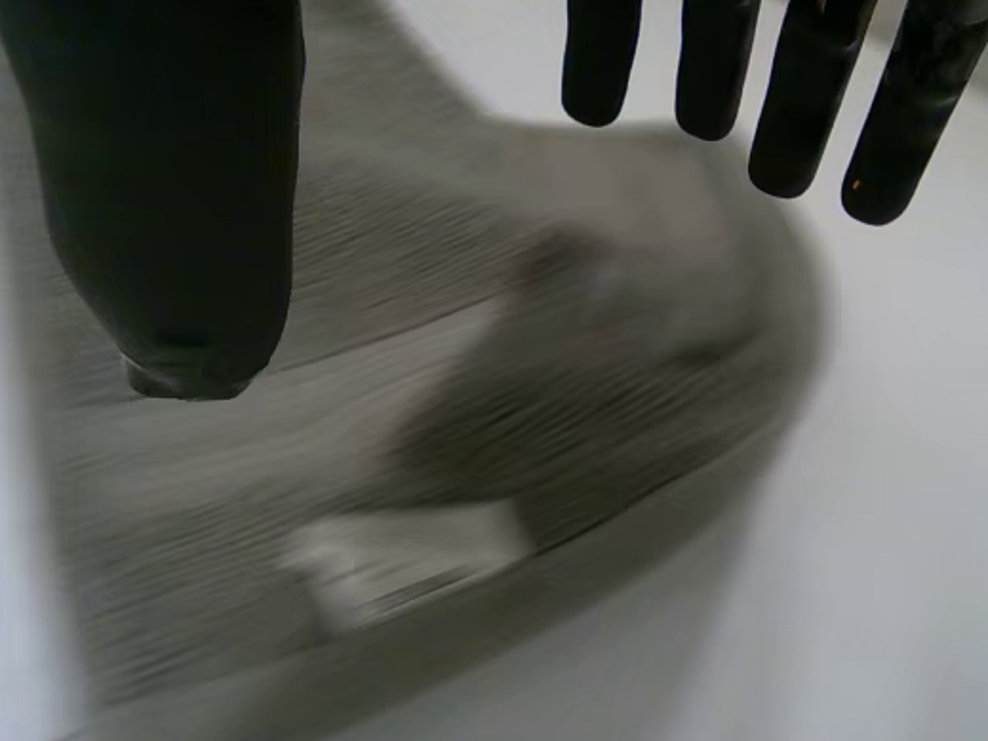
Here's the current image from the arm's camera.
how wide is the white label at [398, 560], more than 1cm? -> Yes.
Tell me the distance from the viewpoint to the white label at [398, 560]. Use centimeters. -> Approximately 19cm.
